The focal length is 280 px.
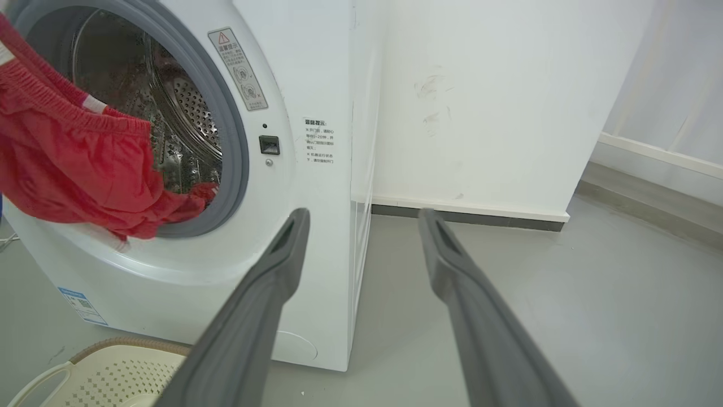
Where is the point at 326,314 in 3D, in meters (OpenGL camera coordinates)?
(-0.053, -0.185, -0.450)

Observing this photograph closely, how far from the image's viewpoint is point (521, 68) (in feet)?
2.428

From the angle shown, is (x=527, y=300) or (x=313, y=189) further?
(x=527, y=300)

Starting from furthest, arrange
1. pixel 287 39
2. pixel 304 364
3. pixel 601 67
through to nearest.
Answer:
pixel 601 67 > pixel 304 364 > pixel 287 39

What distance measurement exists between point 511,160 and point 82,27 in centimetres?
101.0

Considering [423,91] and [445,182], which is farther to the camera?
[445,182]

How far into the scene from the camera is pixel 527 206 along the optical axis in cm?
94.3

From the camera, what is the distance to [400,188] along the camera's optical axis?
0.984 metres

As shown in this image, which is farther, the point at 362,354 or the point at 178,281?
the point at 362,354

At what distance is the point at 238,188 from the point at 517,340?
0.361 meters

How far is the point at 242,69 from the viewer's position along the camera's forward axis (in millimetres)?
285

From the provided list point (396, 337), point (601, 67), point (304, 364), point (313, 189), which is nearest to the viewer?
point (313, 189)

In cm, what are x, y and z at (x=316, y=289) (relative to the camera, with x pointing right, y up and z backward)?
(-6.5, -13.4, -42.0)

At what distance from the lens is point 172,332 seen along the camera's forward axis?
21.93 inches

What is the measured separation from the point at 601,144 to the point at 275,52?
158.7cm

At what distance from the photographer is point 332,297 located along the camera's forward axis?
0.426 m

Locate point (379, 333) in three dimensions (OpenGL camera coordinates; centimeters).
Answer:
(4.6, -31.0, -64.3)

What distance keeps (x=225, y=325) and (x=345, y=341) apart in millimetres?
477

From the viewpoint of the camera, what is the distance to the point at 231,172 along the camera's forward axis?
350mm

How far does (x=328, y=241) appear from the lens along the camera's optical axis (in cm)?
36.6

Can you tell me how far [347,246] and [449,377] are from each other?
41.1 centimetres

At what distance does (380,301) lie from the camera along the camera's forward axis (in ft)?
2.370

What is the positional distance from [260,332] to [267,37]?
263 mm
